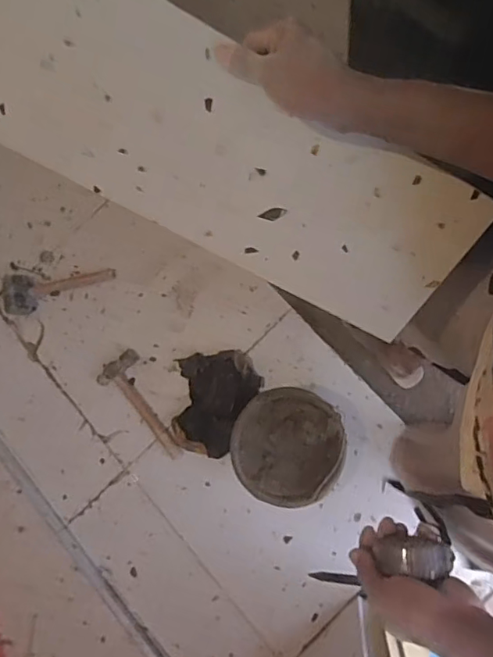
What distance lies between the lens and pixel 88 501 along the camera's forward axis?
55.72 inches

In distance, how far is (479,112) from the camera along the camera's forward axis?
1.195 feet

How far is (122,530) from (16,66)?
1187 mm

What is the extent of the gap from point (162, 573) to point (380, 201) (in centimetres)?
118.4

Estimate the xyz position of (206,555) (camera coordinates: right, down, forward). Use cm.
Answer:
(-8.7, 53.7, 137.0)

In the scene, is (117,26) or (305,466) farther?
(305,466)

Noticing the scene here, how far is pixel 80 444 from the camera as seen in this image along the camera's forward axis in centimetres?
144.7

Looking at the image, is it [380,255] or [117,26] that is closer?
[117,26]

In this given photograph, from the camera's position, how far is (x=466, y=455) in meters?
0.53

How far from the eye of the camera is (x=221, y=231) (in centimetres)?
52.5

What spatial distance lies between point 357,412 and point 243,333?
1.178 feet

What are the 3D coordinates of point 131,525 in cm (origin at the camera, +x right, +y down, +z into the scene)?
(-27.2, 46.9, 139.3)

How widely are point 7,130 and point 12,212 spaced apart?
1.13 m

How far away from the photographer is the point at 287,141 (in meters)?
0.46

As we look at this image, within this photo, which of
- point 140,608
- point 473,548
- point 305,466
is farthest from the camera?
point 140,608

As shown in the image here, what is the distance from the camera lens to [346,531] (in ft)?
4.36

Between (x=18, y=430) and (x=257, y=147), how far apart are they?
124.1cm

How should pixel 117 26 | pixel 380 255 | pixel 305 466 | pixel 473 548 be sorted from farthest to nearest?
pixel 305 466
pixel 473 548
pixel 380 255
pixel 117 26

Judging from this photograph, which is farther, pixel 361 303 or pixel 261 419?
pixel 261 419

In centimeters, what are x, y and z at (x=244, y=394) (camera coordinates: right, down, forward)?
(0.4, 15.6, 136.4)

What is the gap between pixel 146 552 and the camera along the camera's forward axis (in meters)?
1.39

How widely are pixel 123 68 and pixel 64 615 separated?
1321 millimetres

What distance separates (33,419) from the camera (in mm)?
1479
